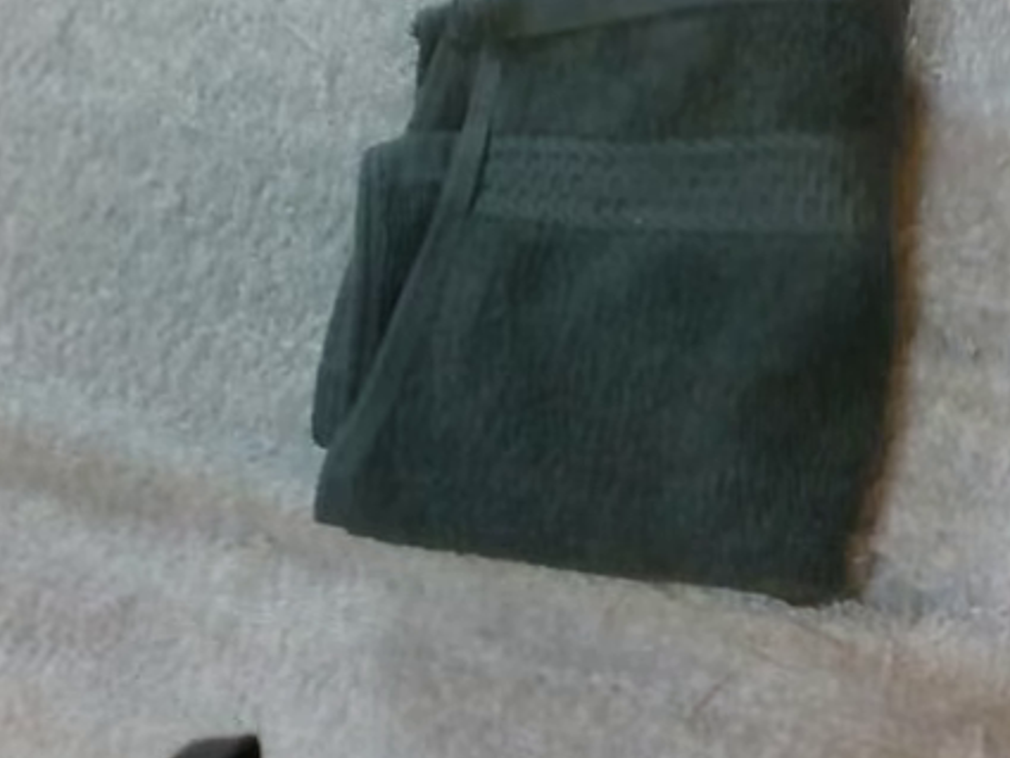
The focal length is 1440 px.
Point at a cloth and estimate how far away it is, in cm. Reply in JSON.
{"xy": [609, 352], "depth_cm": 36.4}
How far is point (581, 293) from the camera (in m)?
0.37
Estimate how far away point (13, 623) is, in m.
0.41
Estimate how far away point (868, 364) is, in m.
0.36
